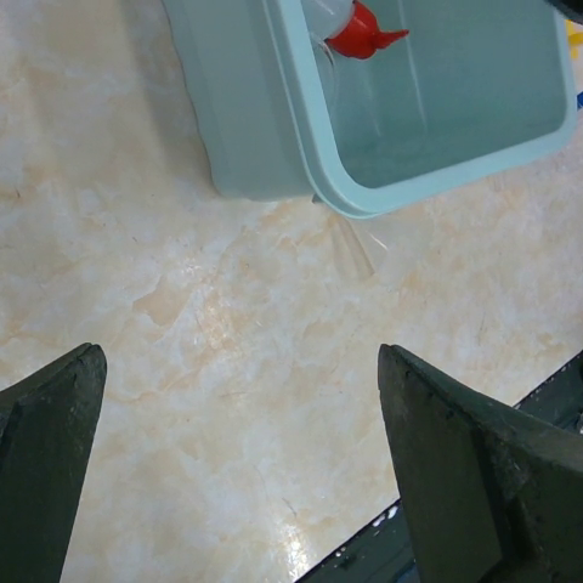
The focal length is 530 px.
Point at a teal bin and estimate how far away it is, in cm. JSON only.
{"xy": [372, 132], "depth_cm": 42.9}
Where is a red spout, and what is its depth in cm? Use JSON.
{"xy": [361, 39], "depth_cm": 37.9}
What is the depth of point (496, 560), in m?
0.080
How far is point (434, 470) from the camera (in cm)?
10.6
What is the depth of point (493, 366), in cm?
52.1
